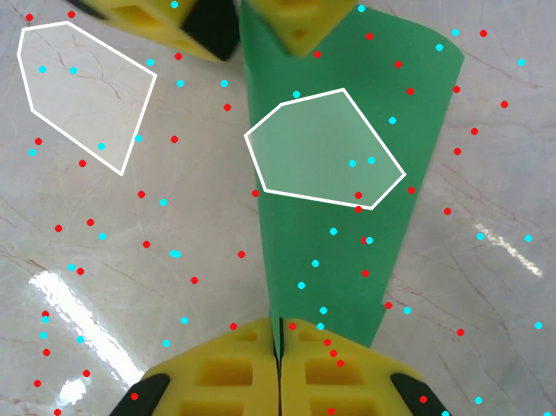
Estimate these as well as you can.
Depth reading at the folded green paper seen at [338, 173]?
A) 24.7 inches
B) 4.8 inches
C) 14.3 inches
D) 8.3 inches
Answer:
B) 4.8 inches
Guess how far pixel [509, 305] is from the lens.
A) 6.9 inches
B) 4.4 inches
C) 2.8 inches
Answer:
B) 4.4 inches
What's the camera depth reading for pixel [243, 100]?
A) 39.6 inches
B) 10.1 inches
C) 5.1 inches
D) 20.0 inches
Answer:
C) 5.1 inches
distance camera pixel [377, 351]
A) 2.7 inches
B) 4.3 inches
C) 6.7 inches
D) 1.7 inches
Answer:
B) 4.3 inches
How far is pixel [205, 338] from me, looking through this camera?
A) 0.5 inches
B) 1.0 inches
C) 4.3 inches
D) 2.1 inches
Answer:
C) 4.3 inches
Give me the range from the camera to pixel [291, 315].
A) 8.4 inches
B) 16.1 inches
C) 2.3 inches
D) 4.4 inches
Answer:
D) 4.4 inches
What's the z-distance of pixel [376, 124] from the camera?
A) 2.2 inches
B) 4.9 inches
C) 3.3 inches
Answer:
B) 4.9 inches
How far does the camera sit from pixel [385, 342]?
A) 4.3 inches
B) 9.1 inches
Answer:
A) 4.3 inches
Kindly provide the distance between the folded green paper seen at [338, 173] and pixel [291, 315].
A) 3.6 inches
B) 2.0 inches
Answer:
B) 2.0 inches
